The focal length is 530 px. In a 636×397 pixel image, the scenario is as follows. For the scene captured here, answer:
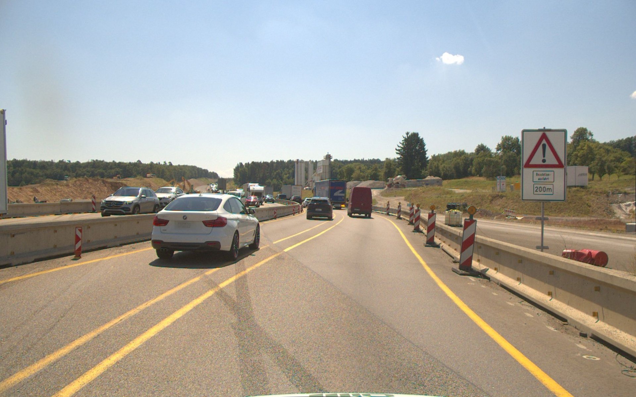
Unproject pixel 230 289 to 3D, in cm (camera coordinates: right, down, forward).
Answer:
(-149, 143, 854)

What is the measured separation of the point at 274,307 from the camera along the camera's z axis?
24.8 ft

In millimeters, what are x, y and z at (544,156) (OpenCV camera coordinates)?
(6430, -1087, 15578)

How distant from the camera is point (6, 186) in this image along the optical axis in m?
12.5

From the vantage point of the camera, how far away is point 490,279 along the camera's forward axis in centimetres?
1127

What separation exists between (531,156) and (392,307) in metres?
9.97

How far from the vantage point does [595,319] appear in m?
6.60

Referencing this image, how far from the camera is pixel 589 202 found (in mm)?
74451

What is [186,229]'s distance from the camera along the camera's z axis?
10611mm

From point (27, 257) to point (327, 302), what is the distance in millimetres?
6936

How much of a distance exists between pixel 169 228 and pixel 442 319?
6.07 m

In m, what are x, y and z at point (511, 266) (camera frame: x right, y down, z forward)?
(3.58, 1.30, 10.17)

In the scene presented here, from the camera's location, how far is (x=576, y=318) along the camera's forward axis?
6.99 m

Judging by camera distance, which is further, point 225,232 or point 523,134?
point 523,134

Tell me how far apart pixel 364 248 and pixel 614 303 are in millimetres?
10954

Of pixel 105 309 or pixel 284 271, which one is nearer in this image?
pixel 105 309

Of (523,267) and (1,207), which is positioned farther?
(1,207)

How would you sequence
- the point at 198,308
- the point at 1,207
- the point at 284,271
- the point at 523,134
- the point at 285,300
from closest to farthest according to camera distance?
the point at 198,308 → the point at 285,300 → the point at 284,271 → the point at 1,207 → the point at 523,134

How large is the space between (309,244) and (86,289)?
965cm

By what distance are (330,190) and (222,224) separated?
215 feet

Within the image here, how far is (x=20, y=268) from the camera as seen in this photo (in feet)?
33.5

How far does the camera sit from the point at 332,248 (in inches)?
647

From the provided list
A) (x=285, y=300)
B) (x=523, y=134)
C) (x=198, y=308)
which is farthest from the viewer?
(x=523, y=134)
